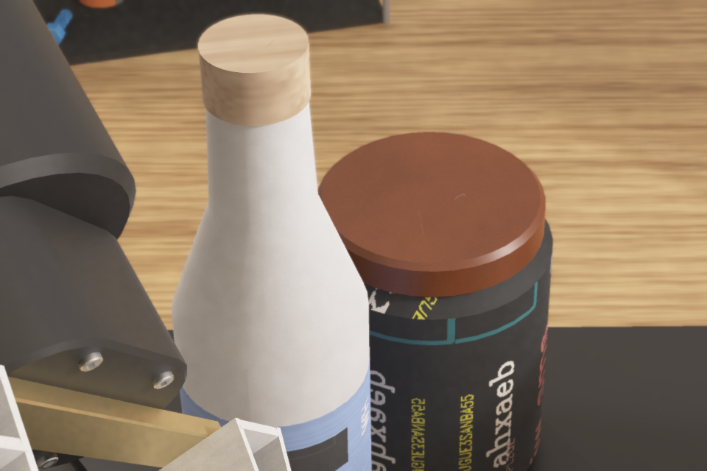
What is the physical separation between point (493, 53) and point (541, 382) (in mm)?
1590

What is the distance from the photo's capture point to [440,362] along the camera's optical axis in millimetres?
584

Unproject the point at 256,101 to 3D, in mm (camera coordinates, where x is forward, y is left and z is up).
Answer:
(457, 26, 36)

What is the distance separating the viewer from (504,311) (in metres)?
0.580

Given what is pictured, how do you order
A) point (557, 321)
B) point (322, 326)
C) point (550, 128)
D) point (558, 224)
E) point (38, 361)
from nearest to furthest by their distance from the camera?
point (38, 361), point (322, 326), point (557, 321), point (558, 224), point (550, 128)

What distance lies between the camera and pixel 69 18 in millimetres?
2230

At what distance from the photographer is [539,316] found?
0.600 meters

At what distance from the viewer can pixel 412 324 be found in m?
0.574

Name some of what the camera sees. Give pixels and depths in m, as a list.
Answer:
- jar (448,297): 0.573 m

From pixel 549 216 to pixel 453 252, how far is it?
1.366 meters

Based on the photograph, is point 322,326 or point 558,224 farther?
point 558,224

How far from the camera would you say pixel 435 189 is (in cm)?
59.6

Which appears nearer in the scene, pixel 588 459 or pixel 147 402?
pixel 147 402

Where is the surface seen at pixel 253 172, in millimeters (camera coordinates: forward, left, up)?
(472, 28, 17)

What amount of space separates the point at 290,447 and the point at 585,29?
177.8cm

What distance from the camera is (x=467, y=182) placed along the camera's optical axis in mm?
599

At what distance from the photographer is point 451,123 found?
6.788 ft

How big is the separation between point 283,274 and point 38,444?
0.148 meters
